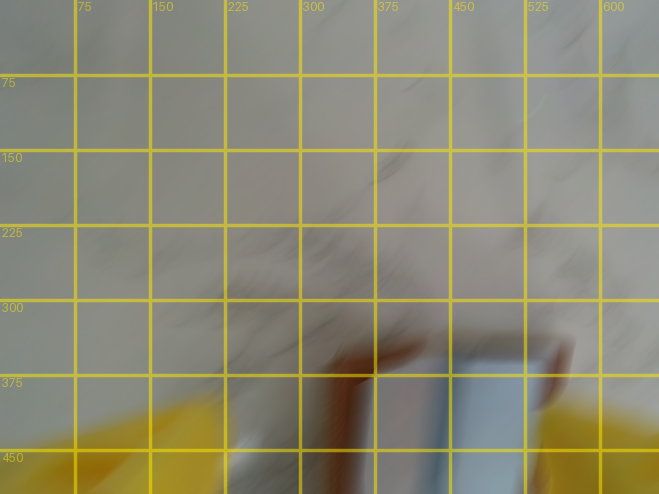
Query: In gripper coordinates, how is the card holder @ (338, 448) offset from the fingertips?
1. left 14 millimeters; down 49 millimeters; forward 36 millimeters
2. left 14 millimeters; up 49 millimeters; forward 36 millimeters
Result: 1. left 14 millimeters; down 49 millimeters; forward 36 millimeters
